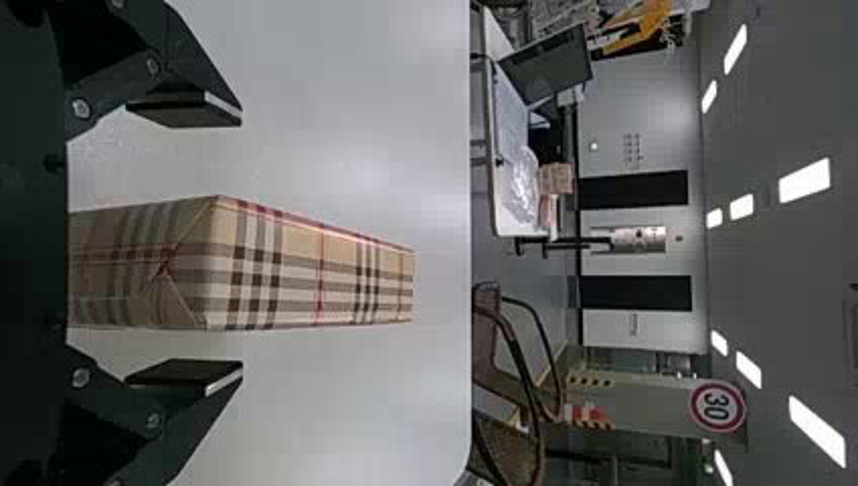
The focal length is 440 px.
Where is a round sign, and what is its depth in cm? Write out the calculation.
Pixel: (719, 410)
Endpoints: (718, 383), (718, 432)
Size in pixels = 432 − 383 = 49 px
True size ≈ 45.7 cm
Depth = focal length × true size ÷ size in pixels = 440 × 45.7 ÷ 49 = 410.4 cm
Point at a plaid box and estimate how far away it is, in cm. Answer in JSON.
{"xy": [203, 264], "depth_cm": 10.1}
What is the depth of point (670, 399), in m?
6.954
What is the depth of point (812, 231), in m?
4.171
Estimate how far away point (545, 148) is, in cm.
156.5
